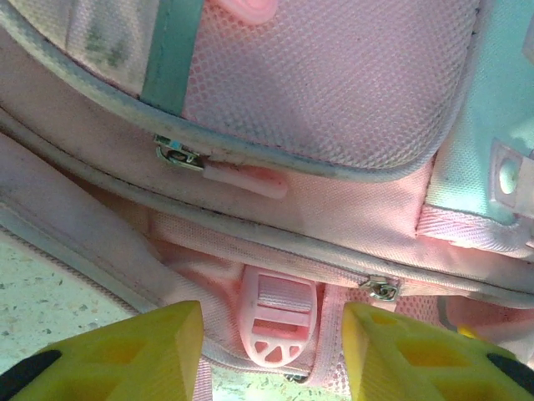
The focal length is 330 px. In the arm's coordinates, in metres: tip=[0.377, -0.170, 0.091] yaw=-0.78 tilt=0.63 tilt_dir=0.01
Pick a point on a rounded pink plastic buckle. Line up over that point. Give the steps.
Rounded pink plastic buckle: pixel (277, 317)
Spot straight below the gripper: (231, 286)
Gap right in the image ≈ 0.016 m
Gap up in the image ≈ -0.012 m
Image right, in the arm's axes = (cos(yaw), sin(yaw)) = (cos(-0.78), sin(-0.78)) = (0.711, -0.703)
Image up, in the arm's axes = (-sin(yaw), cos(yaw)) = (0.703, 0.711)
Move = gap right × image right + gap up × image up = 0.016 × (0.711, -0.703) + (-0.012) × (0.703, 0.711) = (0.003, -0.020) m
New position = tip + move = (0.377, -0.170) + (0.003, -0.020) = (0.380, -0.190) m
Length of the move = √(0.003² + (-0.020)²) = 0.02022 m
Lined up already (within 0.02 m)? 0.02022 ≥ 0.02, so no
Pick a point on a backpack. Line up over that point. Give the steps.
Backpack: pixel (279, 163)
Spot straight below the gripper: (231, 286)
Gap right in the image ≈ 0.000 m
Gap up in the image ≈ 0.044 m
Image right, in the arm's axes = (cos(yaw), sin(yaw)) = (cos(-0.78), sin(-0.78)) = (0.711, -0.703)
Image up, in the arm's axes = (-sin(yaw), cos(yaw)) = (0.703, 0.711)
Move = gap right × image right + gap up × image up = 0.000 × (0.711, -0.703) + 0.044 × (0.703, 0.711) = (0.031, 0.031) m
New position = tip + move = (0.377, -0.170) + (0.031, 0.031) = (0.408, -0.139) m
Length of the move = √(0.031² + 0.031²) = 0.044 m
Lined up already (within 0.02 m)? 0.044 ≥ 0.02, so no
